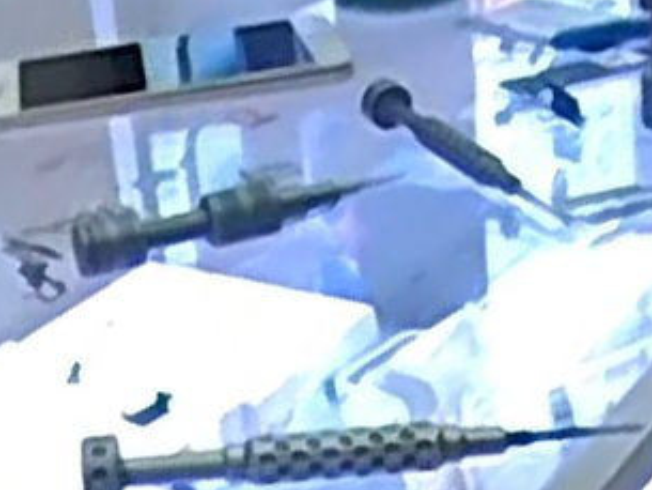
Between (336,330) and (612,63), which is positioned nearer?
(612,63)

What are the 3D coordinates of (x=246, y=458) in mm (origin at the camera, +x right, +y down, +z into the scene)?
(-18, 50, 380)

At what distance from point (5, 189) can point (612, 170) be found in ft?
1.001

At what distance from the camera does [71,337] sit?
100.0 cm

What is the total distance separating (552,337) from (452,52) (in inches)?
5.42

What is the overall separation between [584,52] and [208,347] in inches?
16.23

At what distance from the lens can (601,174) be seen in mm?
775

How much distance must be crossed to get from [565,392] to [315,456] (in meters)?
0.374

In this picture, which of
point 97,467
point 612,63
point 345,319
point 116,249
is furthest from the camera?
point 345,319

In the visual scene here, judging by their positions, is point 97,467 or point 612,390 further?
point 612,390

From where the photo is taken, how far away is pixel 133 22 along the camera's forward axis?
1001 millimetres

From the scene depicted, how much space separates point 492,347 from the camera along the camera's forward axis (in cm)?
73.8

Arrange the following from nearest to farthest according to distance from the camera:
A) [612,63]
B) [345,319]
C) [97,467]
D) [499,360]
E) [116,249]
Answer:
1. [97,467]
2. [116,249]
3. [612,63]
4. [499,360]
5. [345,319]

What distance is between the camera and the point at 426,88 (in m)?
0.779

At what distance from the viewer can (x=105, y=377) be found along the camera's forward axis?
1.014 meters

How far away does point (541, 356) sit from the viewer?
29.18 inches

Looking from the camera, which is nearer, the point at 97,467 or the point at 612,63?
the point at 97,467

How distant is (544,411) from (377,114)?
7.46 inches

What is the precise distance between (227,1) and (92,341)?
242 millimetres

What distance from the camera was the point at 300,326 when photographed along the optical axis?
100.2 centimetres

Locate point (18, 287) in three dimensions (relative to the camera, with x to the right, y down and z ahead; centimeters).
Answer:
(-9.7, 1.3, 50.8)

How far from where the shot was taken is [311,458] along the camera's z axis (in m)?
0.377

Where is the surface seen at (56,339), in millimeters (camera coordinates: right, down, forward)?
(-166, 58, 1002)
